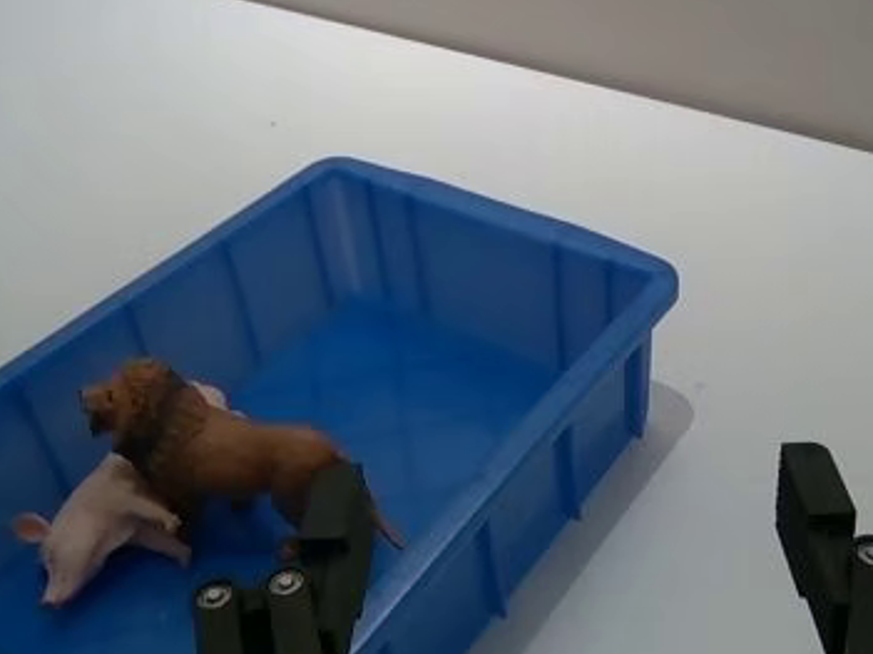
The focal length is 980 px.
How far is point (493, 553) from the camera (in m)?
0.298
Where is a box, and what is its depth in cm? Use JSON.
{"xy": [498, 232], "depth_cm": 39.1}
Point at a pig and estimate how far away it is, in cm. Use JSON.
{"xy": [85, 533], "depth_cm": 32.5}
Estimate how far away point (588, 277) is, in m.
0.376
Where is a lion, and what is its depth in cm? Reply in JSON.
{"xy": [217, 448], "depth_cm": 32.3}
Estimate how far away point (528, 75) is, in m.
0.641
